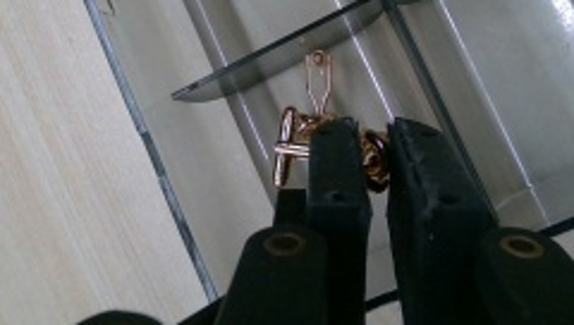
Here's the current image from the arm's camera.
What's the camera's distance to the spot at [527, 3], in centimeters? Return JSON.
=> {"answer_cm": 13.4}
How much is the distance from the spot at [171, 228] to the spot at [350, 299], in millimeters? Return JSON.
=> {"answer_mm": 95}
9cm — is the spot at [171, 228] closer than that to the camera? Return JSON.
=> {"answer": false}
